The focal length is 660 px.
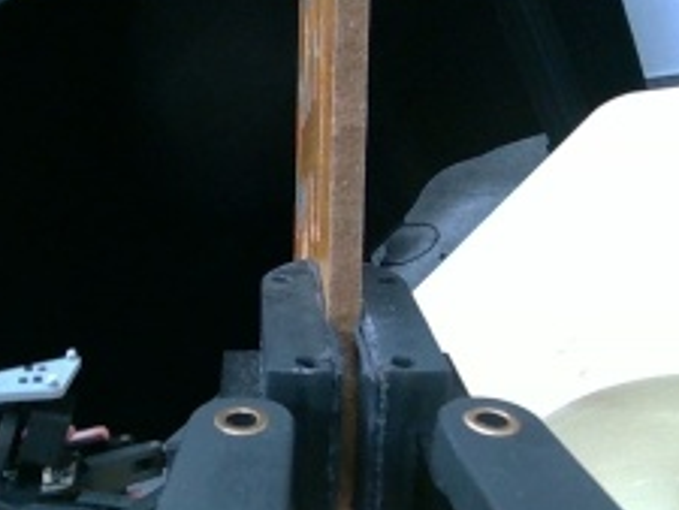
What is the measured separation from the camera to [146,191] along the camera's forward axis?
120.9 centimetres

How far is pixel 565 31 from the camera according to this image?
4.875 ft

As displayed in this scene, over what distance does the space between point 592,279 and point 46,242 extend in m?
0.958

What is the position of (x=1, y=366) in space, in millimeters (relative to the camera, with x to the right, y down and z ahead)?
(-585, 193, 1074)

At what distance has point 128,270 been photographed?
1201mm

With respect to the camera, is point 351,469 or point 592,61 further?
point 592,61

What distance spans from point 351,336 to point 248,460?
30 millimetres

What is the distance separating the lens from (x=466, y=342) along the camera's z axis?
0.429m

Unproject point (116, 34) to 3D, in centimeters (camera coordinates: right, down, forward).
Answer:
(-39.9, -39.3, 114.2)

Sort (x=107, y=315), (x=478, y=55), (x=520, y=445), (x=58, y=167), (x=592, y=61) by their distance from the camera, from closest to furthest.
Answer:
(x=520, y=445) → (x=58, y=167) → (x=107, y=315) → (x=592, y=61) → (x=478, y=55)

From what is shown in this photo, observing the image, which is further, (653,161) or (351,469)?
(653,161)

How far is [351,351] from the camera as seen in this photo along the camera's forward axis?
8.9cm

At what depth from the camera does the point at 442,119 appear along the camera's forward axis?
166.3cm

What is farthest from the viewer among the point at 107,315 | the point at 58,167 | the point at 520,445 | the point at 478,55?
the point at 478,55

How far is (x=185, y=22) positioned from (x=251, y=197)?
1.182 feet

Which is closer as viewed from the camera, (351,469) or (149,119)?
(351,469)

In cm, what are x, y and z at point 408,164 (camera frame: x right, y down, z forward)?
(16.9, -22.7, 168.7)

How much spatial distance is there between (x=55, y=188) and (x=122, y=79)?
0.231 meters

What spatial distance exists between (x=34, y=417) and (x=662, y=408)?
27.2 centimetres

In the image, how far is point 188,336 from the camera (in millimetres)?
1291

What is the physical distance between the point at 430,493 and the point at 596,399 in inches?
4.55

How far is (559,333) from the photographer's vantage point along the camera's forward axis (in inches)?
15.52

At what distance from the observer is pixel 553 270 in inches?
17.56
